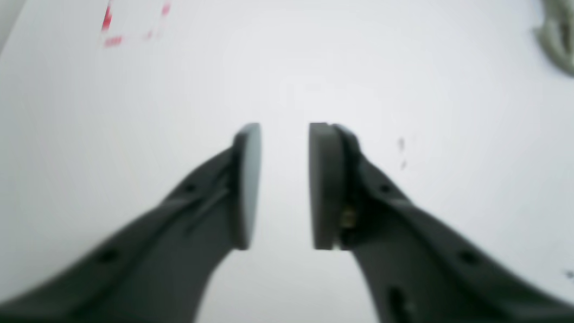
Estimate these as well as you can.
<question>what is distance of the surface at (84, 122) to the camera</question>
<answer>The depth is 11.6 inches.</answer>
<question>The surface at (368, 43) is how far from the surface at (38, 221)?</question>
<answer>Around 13.0 inches, point to point.</answer>
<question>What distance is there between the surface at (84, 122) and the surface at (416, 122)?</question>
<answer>Estimated: 12.2 inches.</answer>
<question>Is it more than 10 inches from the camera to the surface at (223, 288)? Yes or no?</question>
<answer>No</answer>
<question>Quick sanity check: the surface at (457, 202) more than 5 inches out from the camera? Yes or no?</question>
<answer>Yes</answer>
